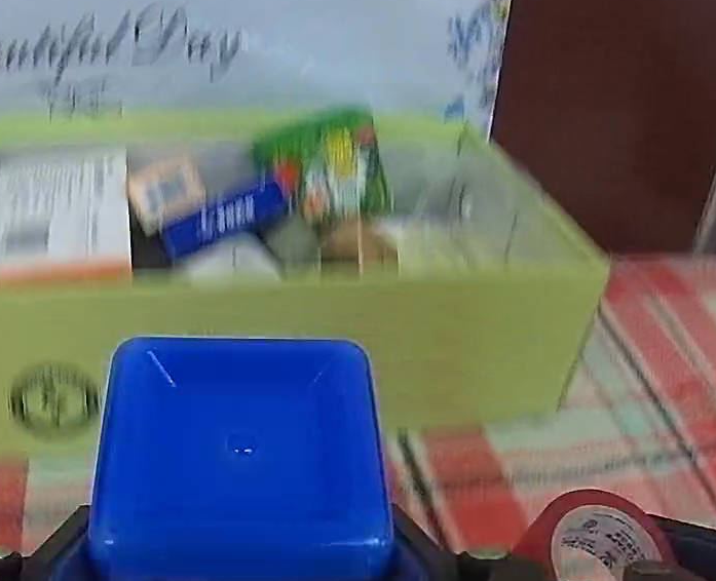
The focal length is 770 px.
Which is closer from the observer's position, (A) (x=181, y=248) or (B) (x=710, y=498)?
(A) (x=181, y=248)

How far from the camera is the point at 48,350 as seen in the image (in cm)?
25.9

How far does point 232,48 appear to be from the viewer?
38.0cm

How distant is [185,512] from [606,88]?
1.415 feet

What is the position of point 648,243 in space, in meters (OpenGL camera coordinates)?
(0.222, 0.037, -0.551)

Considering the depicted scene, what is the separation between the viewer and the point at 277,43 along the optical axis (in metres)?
0.387

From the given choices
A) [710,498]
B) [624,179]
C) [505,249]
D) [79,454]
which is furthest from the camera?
[624,179]

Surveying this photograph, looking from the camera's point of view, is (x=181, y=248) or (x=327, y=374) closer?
(x=327, y=374)

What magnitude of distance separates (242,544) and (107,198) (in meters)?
0.242

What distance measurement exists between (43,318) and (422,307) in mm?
143

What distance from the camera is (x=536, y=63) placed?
444 millimetres

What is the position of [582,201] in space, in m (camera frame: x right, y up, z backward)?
(0.157, 0.062, -0.511)

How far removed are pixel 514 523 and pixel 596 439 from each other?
7.9 cm

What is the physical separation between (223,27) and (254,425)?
0.933ft

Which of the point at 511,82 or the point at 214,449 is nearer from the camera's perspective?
the point at 214,449

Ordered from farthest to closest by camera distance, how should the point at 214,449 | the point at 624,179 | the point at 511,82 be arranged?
the point at 624,179 > the point at 511,82 > the point at 214,449

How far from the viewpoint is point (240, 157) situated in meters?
0.407

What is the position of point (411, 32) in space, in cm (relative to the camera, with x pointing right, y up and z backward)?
(3.2, 14.3, -40.7)

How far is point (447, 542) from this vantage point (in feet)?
0.977

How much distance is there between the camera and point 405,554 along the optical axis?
12.2 cm

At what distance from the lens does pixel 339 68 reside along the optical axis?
40.5cm

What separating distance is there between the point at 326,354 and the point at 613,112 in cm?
39.1

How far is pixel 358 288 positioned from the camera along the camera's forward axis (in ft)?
0.929
